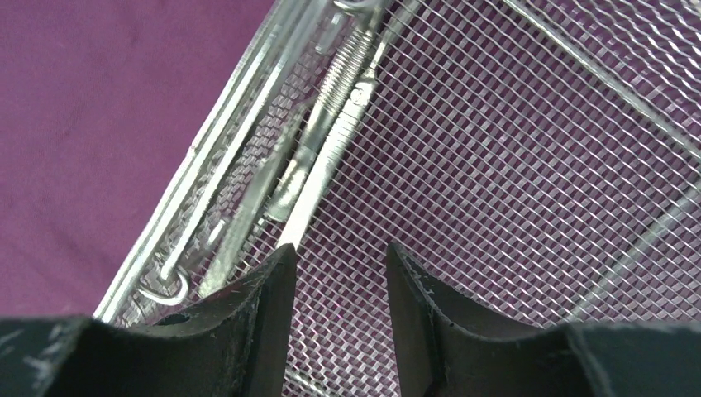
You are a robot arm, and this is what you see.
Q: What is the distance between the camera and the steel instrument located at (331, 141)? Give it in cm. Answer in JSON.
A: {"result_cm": 16}
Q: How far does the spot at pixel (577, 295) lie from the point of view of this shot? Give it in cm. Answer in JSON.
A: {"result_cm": 18}
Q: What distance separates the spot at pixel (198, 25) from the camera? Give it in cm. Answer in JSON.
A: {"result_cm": 16}
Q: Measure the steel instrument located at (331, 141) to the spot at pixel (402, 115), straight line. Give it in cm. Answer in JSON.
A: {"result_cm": 4}
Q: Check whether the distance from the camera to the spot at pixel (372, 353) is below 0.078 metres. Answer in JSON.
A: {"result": false}
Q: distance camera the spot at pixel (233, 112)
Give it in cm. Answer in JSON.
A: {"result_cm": 10}
